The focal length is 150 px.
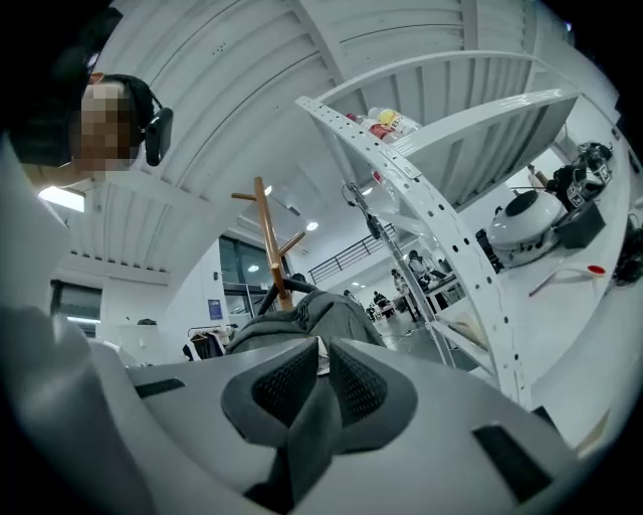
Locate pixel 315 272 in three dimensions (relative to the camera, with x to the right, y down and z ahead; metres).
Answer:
(-0.218, 0.440, 6.217)

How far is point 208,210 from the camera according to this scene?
156.0 cm

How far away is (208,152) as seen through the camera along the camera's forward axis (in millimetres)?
1086

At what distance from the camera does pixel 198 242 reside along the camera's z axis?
5.962 feet

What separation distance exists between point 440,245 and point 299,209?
16.367 feet

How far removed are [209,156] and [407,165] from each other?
177.5cm

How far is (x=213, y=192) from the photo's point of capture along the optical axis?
56.48 inches

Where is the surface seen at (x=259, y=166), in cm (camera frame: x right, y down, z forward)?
(-67.1, -103.5, 143.5)

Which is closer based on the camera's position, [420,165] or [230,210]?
[420,165]

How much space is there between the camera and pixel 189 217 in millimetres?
1515

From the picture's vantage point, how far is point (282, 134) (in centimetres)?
124.9

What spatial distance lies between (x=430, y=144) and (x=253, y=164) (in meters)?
1.71

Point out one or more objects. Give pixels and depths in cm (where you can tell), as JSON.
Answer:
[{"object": "backpack", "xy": [302, 321]}, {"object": "rack", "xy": [269, 242], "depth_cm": 38.9}]

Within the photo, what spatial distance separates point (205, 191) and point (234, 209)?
0.41 m

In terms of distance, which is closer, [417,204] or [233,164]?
[417,204]

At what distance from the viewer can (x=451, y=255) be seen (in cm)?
16.8

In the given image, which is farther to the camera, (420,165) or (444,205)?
(420,165)

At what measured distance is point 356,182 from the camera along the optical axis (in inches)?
33.70
